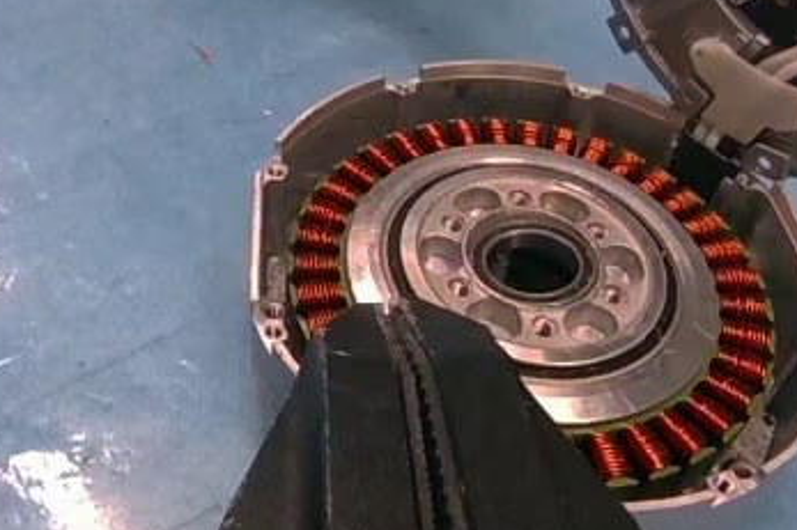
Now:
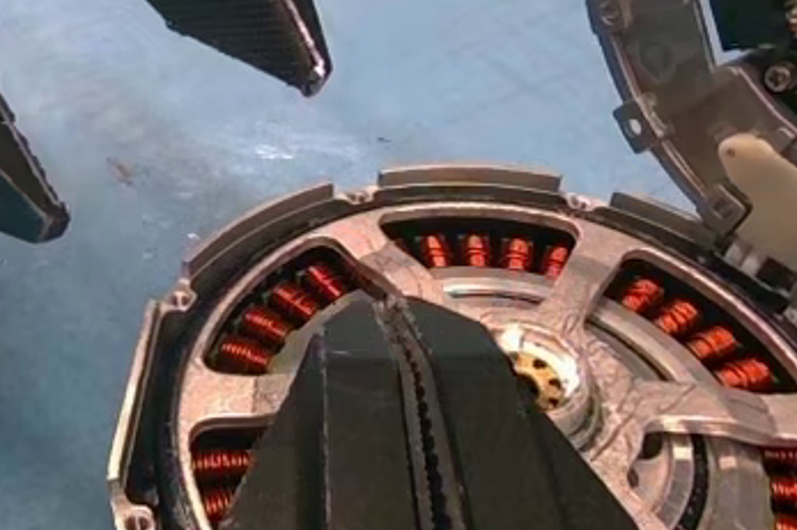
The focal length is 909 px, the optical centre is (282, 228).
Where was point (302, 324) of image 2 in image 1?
[367, 189]
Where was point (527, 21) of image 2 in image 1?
out of view
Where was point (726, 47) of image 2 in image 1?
out of view
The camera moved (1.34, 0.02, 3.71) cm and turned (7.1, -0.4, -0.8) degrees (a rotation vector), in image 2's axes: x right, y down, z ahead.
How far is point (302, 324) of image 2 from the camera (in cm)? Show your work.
Same point in image 1: (367, 189)
Lens distortion: small
Corrected for the turn = (367, 189) rotated by (-7.1, 0.4, 0.8) degrees = (373, 303)
Shift in x = 373 − 302 = 71 px
Pixels from centre = 373 − 282 = 91 px
Depth = (focal length × move right − pixels from centre × move ahead) ÷ shift = (909 × 1.34 − 91 × 3.71) ÷ 71 = (1218.06 − 337.61) ÷ 71 = 880.45 ÷ 71 = 12.4 cm
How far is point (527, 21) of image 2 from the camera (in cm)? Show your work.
Same point in image 1: out of view, so can't triangulate
Depth ≈ 25.6 cm
